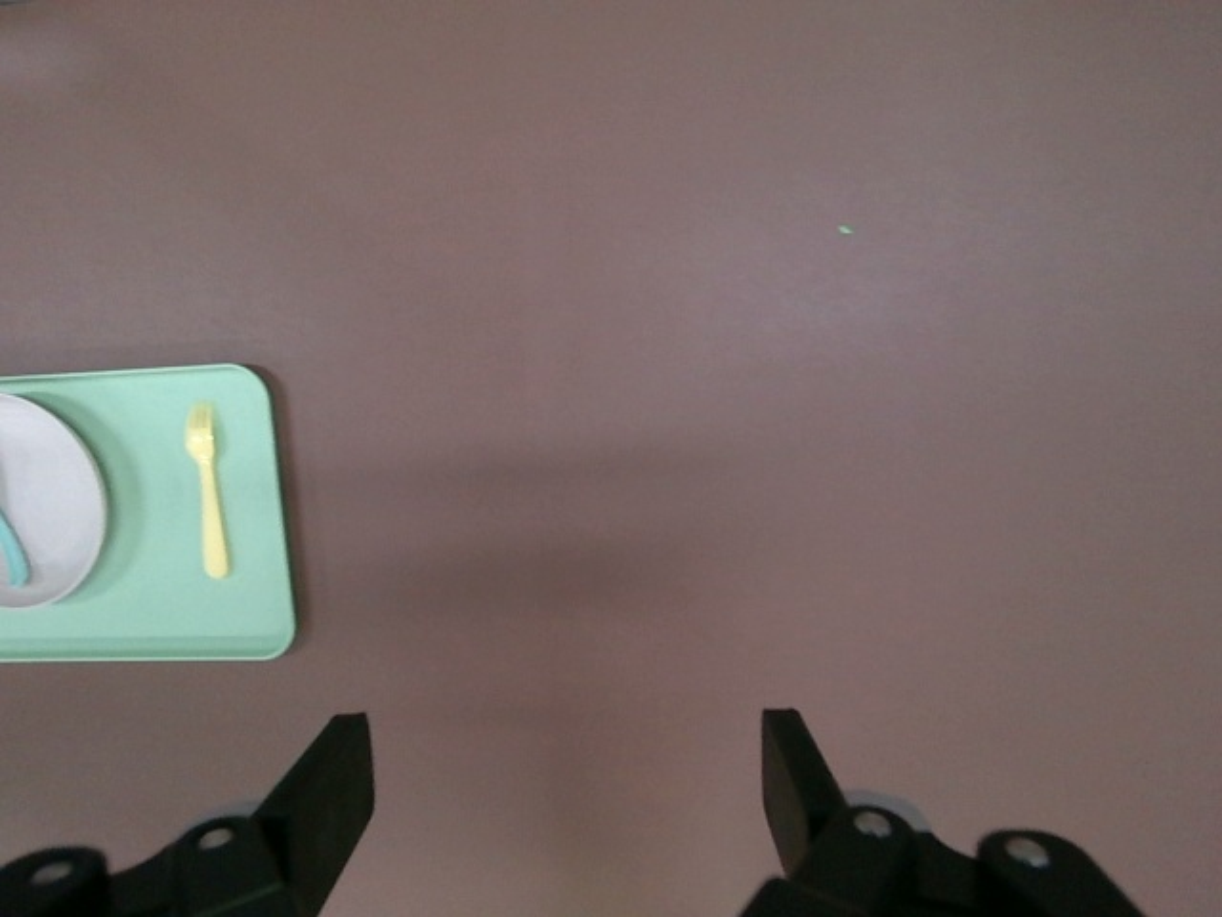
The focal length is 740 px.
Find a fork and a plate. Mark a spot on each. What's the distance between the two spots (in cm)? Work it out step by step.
Fork: at (212, 493), depth ≈ 64.7 cm
Plate: at (48, 505), depth ≈ 66.5 cm
Difference in the image plane ≈ 16.1 cm
Depth difference = 66.5 - 64.7 = 1.8 cm
Total distance = √(difference in the image plane² + depth difference²) = √(16.1² + 1.8²) = 16.2 cm
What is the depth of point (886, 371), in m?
0.568
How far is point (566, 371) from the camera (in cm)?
59.8
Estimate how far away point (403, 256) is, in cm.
59.9
